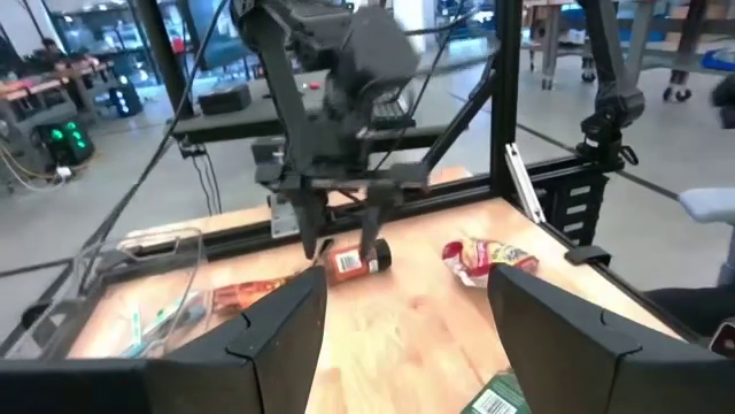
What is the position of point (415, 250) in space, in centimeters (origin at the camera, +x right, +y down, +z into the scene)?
(7.2, 6.4, 60.2)

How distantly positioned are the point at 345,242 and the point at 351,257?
10.2 centimetres

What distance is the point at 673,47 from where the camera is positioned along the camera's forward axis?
3.53 m

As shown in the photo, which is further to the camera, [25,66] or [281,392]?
[25,66]

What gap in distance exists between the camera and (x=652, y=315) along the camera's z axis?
43.5cm

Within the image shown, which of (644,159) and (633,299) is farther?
(644,159)

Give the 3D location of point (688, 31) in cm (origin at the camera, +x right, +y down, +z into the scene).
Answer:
(282.2, -158.7, 327.1)

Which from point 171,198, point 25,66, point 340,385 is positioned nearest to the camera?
point 340,385

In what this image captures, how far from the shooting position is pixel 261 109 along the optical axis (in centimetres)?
98.7

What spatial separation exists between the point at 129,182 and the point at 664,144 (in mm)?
4439

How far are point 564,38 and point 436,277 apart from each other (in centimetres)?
488.5

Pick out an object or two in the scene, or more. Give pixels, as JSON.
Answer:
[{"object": "orange-labelled jar", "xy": [350, 262]}]

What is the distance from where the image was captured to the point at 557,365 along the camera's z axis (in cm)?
7.3

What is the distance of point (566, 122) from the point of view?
3237 mm

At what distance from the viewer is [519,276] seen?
9.3 cm

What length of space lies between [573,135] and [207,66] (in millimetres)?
2925

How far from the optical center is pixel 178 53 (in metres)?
0.94

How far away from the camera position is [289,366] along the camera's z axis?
0.243ft
